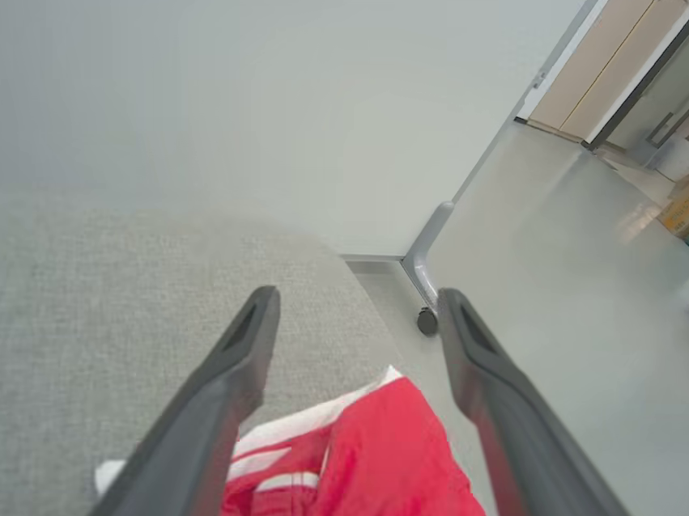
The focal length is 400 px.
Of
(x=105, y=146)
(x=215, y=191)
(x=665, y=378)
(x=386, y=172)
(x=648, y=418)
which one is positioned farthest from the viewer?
(x=665, y=378)

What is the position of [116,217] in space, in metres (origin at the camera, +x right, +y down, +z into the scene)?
(-0.149, -0.026, 0.262)

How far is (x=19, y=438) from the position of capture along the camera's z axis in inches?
5.91

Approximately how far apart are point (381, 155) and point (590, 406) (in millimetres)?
774

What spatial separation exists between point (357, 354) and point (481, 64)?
0.52 metres

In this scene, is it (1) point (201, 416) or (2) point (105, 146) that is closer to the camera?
(1) point (201, 416)

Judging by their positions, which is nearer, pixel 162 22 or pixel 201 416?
pixel 201 416

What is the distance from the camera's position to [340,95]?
0.56 metres

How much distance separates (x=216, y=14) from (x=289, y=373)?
41.4cm

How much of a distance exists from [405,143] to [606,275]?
1241 mm

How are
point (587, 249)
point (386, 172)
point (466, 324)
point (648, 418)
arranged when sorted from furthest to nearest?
point (587, 249) → point (648, 418) → point (386, 172) → point (466, 324)

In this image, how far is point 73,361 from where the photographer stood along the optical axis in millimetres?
181

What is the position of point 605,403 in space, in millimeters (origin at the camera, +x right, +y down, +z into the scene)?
(632, 352, 954)

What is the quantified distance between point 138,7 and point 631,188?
316.6 cm

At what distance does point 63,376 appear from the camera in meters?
0.17

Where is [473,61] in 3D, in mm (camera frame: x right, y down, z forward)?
(190, -289, 590)

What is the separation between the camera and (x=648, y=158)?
341.0 centimetres

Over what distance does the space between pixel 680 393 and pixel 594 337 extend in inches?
11.50

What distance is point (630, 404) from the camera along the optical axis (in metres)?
0.99

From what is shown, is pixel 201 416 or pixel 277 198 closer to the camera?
pixel 201 416

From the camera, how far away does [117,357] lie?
192mm

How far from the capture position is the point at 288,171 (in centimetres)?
62.3

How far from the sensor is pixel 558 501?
0.06 m
